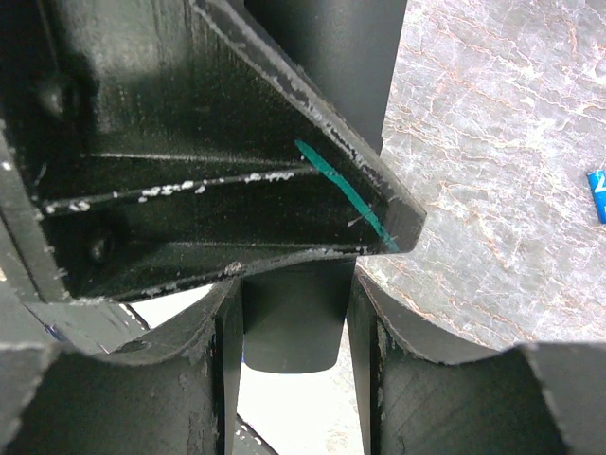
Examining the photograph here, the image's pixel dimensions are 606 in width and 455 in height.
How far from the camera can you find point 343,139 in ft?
0.235

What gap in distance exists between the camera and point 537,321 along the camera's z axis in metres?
0.292

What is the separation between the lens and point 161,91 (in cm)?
6.1

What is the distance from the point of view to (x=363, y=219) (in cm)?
8.2

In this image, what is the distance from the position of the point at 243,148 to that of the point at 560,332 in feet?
1.064

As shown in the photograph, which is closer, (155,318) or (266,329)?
(266,329)

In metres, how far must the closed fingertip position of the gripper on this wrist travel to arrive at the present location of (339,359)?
0.181

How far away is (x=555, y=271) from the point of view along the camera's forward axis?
0.292m

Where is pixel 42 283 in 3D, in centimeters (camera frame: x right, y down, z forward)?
(-4.5, 1.0, 6.4)

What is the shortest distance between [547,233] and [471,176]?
7.6 centimetres

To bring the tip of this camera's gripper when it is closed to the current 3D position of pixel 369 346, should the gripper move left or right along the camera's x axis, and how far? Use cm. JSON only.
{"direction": "right", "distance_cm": 2.1}

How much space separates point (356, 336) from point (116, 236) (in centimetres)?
7.9

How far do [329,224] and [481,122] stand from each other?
10.71 inches

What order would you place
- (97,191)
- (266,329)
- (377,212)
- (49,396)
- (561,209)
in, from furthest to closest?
(561,209), (266,329), (377,212), (97,191), (49,396)

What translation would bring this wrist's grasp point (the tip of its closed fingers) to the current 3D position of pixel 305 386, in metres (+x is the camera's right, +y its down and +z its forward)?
(0.006, 0.112, 0.154)

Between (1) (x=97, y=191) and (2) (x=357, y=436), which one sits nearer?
(1) (x=97, y=191)

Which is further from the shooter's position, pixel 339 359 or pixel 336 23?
pixel 339 359

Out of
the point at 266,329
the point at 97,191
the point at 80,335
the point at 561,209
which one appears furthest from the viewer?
the point at 80,335

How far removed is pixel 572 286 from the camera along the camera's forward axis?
291 millimetres

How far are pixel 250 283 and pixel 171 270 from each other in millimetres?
53

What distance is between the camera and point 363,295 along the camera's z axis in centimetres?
11.1

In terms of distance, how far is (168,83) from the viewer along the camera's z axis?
0.200 ft

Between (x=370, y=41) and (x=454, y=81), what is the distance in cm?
25.2

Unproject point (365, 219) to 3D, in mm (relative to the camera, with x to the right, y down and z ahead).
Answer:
(14, -2, 82)

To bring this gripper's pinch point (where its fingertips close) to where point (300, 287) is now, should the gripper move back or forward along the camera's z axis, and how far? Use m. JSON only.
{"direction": "back", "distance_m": 0.025}

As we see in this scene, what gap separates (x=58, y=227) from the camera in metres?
0.061

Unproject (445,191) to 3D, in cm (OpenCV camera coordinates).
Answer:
(11.7, -3.0, 30.0)
